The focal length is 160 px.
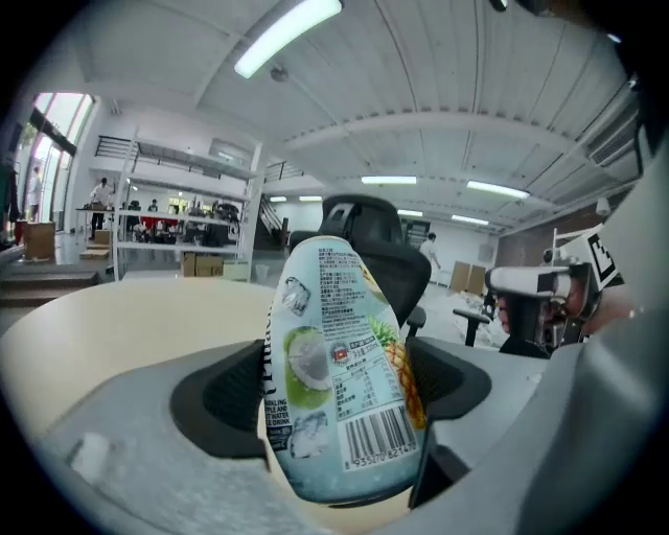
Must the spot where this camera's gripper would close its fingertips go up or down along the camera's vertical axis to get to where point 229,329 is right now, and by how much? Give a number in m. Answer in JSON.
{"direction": "down", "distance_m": 0.125}

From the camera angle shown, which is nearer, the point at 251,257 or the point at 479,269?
the point at 251,257

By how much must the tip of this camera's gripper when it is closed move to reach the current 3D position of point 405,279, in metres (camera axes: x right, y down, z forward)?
(0.177, -0.012, 0.297)

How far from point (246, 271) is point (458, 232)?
7.361 meters

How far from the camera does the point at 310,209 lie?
18.061 ft

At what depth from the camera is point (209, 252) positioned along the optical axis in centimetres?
203.1

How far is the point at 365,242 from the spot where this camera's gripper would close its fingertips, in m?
0.341

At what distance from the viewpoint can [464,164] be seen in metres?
2.132

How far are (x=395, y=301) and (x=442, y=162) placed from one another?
333.7 centimetres

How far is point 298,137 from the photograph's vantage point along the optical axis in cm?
249.5

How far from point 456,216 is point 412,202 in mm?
1583

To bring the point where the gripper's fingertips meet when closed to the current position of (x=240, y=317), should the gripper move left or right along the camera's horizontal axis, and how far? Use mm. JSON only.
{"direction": "left", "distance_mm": 302}

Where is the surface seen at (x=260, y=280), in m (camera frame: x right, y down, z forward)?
(-1.722, 0.373, 3.378)

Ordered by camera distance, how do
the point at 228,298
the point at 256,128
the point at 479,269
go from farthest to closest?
the point at 479,269 > the point at 256,128 > the point at 228,298

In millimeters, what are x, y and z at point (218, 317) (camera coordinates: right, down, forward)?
(-352, 159, 396)

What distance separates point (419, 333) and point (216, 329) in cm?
245.5

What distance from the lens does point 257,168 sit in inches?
95.48

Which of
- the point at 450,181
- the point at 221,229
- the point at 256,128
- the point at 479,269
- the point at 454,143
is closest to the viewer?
the point at 454,143

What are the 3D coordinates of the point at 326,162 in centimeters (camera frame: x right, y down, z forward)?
(-24.3, -247.3, 344.7)

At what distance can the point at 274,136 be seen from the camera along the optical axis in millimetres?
2495

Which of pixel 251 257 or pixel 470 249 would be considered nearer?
pixel 251 257

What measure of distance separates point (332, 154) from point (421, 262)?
3.577m

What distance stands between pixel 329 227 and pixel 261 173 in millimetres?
2878

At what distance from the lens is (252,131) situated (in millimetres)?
2126

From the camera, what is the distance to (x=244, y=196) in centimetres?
217.2

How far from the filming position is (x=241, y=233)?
2.465 metres
